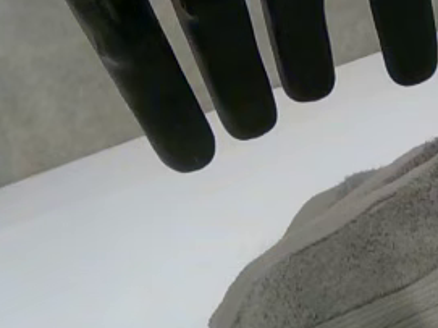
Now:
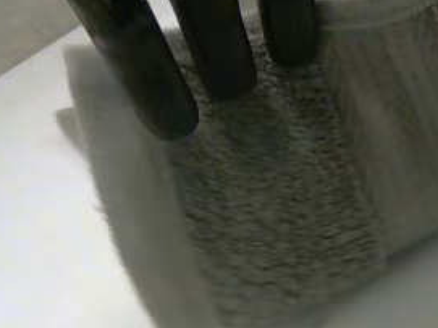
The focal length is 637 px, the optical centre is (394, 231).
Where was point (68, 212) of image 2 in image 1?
[116, 321]
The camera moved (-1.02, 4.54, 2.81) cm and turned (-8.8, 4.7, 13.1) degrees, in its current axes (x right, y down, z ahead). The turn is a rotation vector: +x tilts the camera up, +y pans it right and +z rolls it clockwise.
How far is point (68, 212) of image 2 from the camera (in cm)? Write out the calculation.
Same point in image 1: (116, 321)
Lens distortion: small
Without the rotation = (116, 321) rotated by (8.8, -4.7, -13.1) degrees = (75, 293)
Disparity in y = 293 - 212 = 81 px
Pixels from centre = 293 - 231 = 62 px
Depth = (focal length × move down - pixels from centre × move ahead) / disparity = (637 × 4.54 - 62 × 2.81) / 81 = (2891.98 - 174.22) / 81 = 2717.76 / 81 = 33.6 cm
